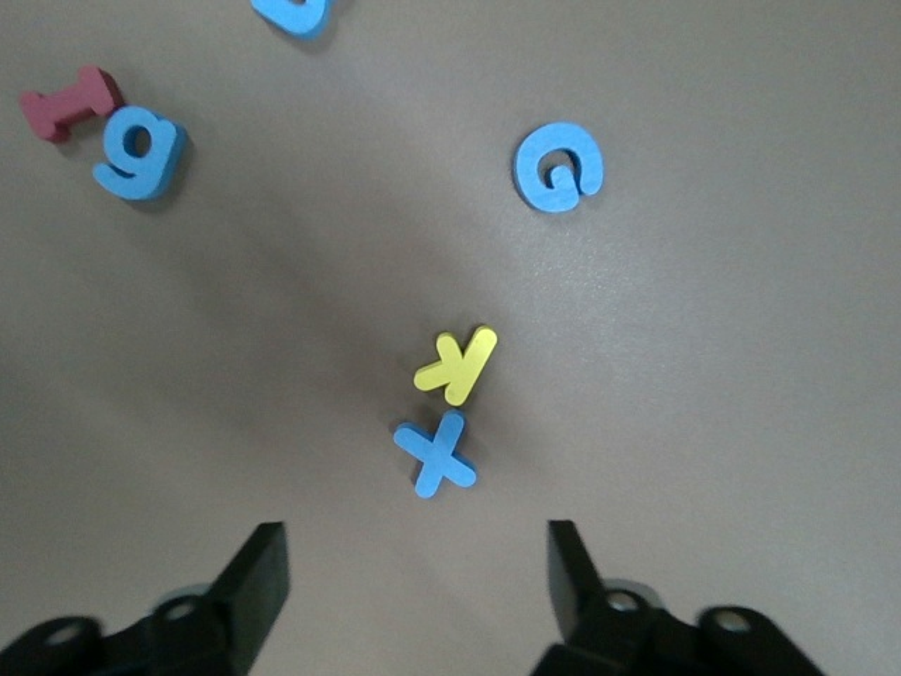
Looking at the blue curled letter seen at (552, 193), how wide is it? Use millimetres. About 31 millimetres across.
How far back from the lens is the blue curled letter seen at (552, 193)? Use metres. Around 0.200 metres.
